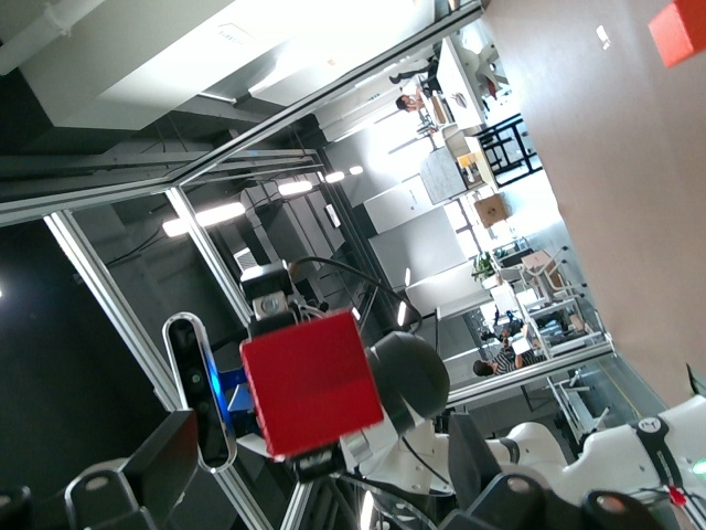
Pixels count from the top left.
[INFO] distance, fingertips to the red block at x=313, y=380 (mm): 76
